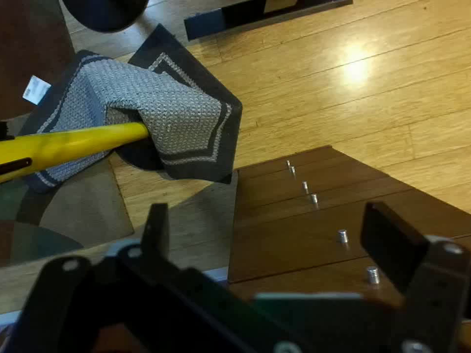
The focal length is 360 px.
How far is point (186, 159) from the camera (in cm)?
138.5
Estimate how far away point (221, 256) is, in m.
1.51
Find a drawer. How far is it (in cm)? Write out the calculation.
Location: (337, 172)
Opposite edges: (237, 196), (367, 165)
Apparent span = √((367 − 237)² + (196 − 165)²) = 134 px
Physical span ≈ 33.7 cm
Distance from the camera = focal length × physical span / apparent span = 360 × 33.7 / 134 = 90.5 cm
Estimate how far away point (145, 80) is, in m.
1.25
